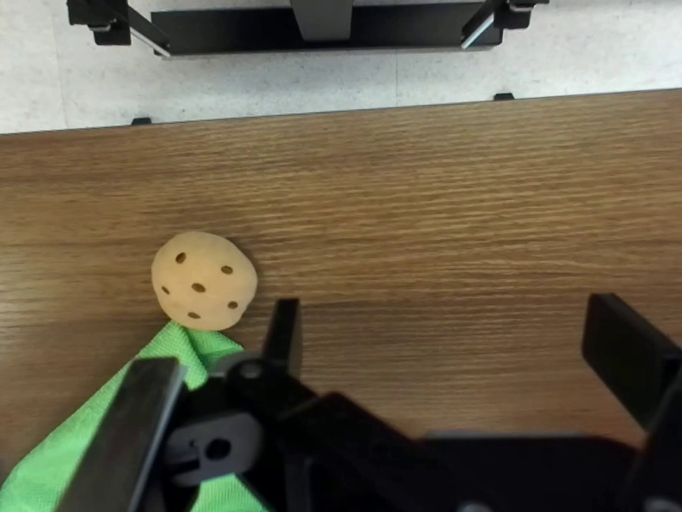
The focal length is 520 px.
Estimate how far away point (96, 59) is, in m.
1.044
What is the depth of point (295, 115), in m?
0.295
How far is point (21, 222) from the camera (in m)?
0.307
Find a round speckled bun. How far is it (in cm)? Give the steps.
Pixel: (202, 271)
Edge pixels: (157, 252), (246, 309)
Size in the image = √((246 − 157)² + (309 − 252)²) = 106 px
Physical size ≈ 5.7 cm
Distance from the camera = focal length × physical size ÷ size in the image = 520 × 5.7 ÷ 106 = 28.0 cm
